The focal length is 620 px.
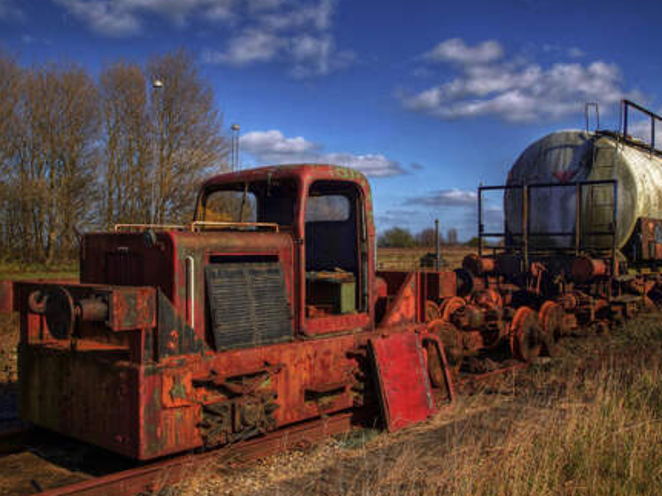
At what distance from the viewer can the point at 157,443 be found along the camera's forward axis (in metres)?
4.62

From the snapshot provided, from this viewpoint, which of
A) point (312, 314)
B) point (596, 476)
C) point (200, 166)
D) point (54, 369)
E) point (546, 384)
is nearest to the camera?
point (596, 476)

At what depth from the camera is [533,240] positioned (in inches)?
514

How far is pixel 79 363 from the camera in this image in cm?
507

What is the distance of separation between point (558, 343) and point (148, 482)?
7.89m

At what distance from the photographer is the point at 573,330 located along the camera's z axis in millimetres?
11197

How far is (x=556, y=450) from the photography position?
4.94 m

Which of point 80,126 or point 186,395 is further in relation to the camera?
point 80,126

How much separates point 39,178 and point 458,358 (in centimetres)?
2324

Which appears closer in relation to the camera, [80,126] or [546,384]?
[546,384]

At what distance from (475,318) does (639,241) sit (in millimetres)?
5628

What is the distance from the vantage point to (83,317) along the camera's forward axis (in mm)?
4295

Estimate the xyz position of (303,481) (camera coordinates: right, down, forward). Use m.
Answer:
(-0.21, 1.82, 4.88)

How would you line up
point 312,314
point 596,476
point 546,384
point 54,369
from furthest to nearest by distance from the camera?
point 546,384 > point 312,314 > point 54,369 > point 596,476

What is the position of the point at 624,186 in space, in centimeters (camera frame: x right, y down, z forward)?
(580, -121, 1213)

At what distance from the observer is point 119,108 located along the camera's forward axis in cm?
2638

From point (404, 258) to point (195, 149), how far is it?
1003cm

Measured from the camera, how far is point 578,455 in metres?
4.91

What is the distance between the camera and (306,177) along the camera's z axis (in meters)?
5.88

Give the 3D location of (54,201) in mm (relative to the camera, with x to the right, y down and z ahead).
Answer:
(-11585, -1937, 26028)

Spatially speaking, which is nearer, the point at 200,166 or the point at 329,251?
the point at 329,251

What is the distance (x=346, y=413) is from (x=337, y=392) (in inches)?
10.2

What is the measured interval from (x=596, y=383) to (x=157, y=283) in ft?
17.8
